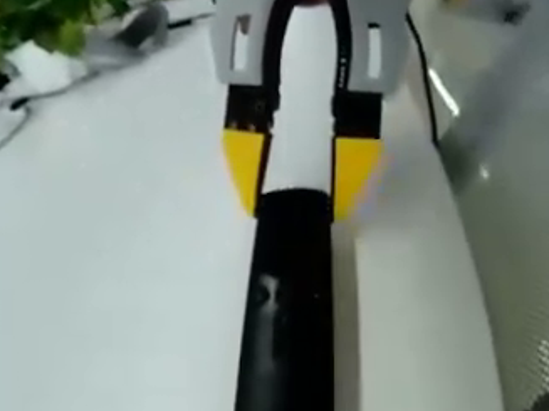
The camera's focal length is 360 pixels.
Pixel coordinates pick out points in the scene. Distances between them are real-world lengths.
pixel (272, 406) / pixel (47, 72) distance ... 67 cm
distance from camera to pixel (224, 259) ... 20 cm
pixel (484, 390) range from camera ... 12 cm
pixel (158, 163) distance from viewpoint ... 29 cm
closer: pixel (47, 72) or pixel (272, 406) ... pixel (272, 406)
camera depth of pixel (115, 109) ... 41 cm
